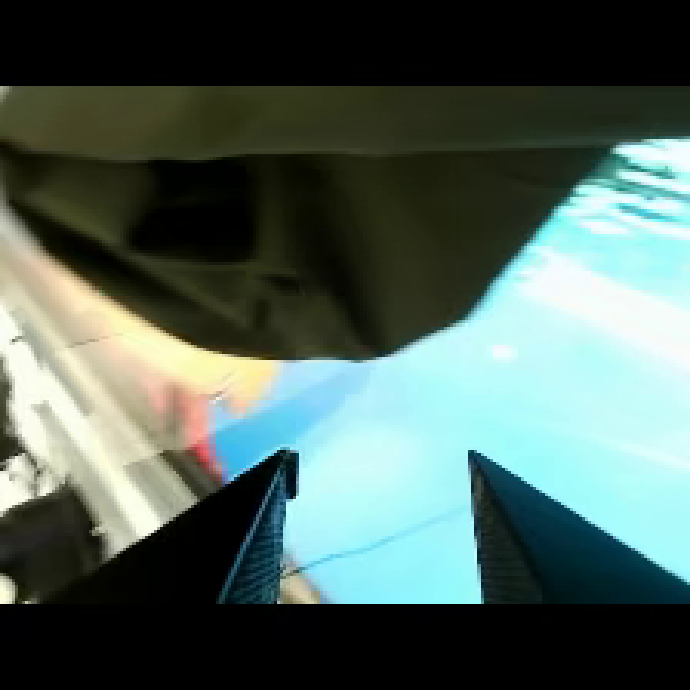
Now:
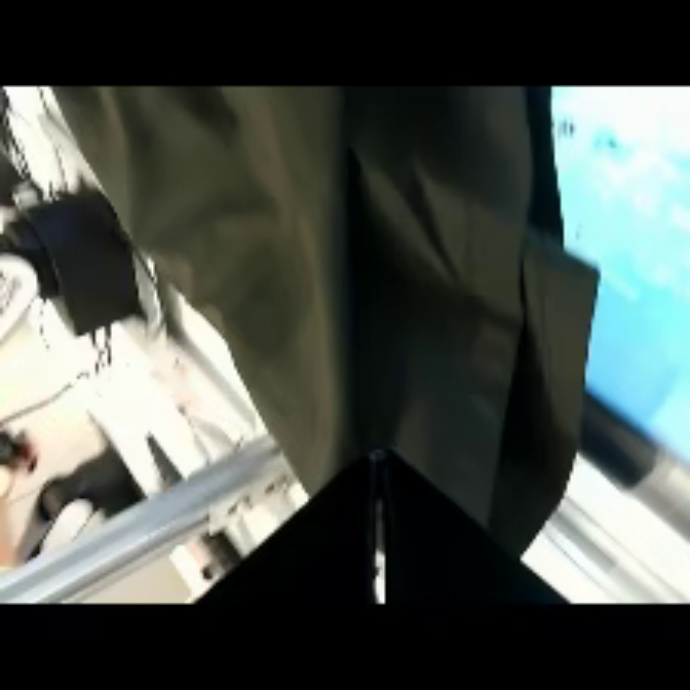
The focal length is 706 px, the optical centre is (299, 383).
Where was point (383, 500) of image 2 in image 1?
on the gripper
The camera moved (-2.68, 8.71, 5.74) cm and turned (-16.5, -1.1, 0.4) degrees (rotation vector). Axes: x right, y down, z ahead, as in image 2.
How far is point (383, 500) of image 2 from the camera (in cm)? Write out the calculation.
Match in image 1: it moves with the camera, so can't triangulate
Depth ~ 14.8 cm
